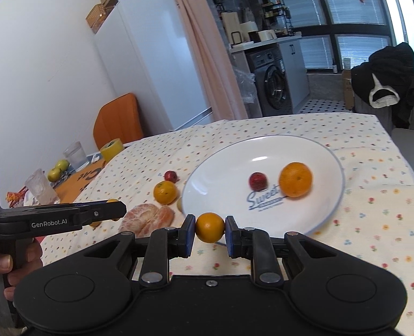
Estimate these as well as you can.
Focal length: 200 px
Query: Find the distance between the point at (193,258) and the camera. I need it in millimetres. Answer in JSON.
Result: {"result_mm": 218}
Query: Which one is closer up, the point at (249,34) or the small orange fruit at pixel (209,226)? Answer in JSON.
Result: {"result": "small orange fruit at pixel (209,226)"}
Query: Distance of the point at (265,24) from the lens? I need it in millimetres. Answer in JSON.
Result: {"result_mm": 2149}
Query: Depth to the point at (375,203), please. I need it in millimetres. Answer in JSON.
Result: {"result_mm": 170}
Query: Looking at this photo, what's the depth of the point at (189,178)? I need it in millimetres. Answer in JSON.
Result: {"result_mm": 289}
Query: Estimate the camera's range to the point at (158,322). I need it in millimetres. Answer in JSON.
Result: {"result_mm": 38}
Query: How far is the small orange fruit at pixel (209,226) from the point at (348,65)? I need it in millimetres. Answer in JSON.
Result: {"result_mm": 2738}
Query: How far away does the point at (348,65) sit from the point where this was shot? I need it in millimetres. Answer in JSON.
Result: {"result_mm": 1780}
